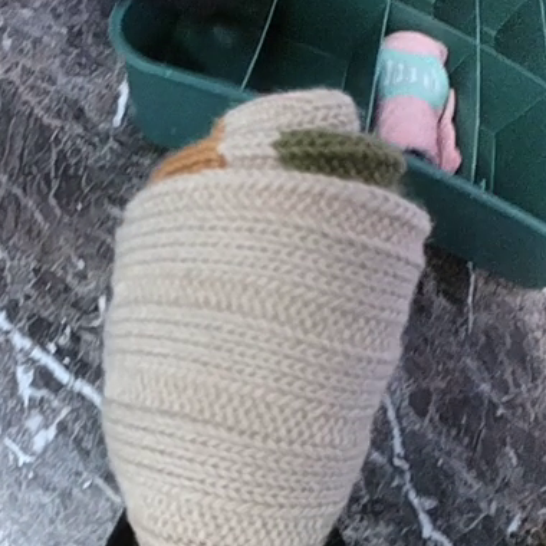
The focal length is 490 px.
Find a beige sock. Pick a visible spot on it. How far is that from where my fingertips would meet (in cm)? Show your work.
Where the fingertips would meet: at (222, 484), depth ≈ 8.1 cm
Beige sock: at (269, 260), depth ≈ 4.9 cm
Ahead = object depth − fingertip depth = 4.9 − 8.1 = -3.2 cm
Right of the fingertips ≈ 0.4 cm
Down from the fingertips ≈ -3.5 cm
Total distance = √(ahead² + right² + down²) = √((-3.2)² + 0.4² + (-3.5)²) = 4.8 cm
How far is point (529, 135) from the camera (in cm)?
25.2
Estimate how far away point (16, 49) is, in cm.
26.2
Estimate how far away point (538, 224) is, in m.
0.195
